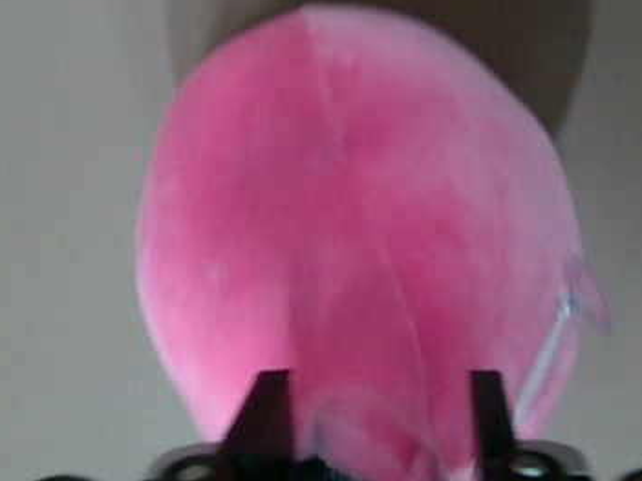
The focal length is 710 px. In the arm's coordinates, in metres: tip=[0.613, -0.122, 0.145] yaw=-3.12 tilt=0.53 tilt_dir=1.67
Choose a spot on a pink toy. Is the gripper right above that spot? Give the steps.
Pink toy: pixel (357, 214)
Spot straight below the gripper: (378, 406)
Gap right in the image: about -0.004 m
Gap up in the image: about 0.023 m
Image right, in the arm's axes = (cos(yaw), sin(yaw)) = (cos(-3.12), sin(-3.12)) = (-1.000, -0.022)
Image up, in the arm's axes = (-sin(yaw), cos(yaw)) = (0.022, -1.000)
Move = gap right * image right + gap up * image up = -0.004 * (-1.000, -0.022) + 0.023 * (0.022, -1.000) = (0.005, -0.023) m
Goal = tip + move = (0.613, -0.122) + (0.005, -0.023) = (0.618, -0.145) m
Distance to move = sqrt(0.005^2 + (-0.023)^2) = 0.024 m
Lined up (within 0.02 m)? 0.024 >= 0.02, so no
